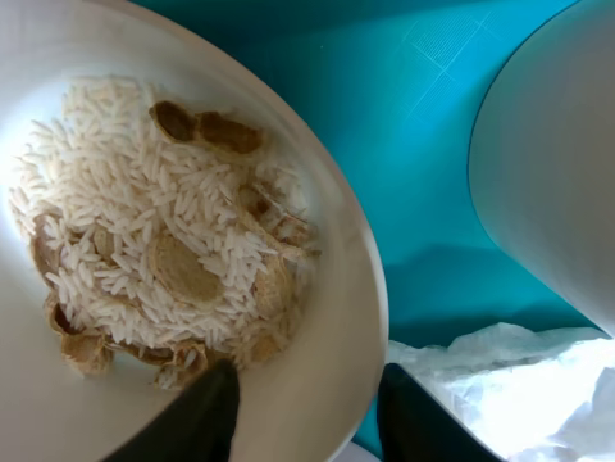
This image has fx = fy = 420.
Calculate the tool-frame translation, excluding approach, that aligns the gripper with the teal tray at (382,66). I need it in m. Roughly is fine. 0.02 metres to the right, then 0.06 metres up.
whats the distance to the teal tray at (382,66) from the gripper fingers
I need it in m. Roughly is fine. Approximately 0.08 metres.
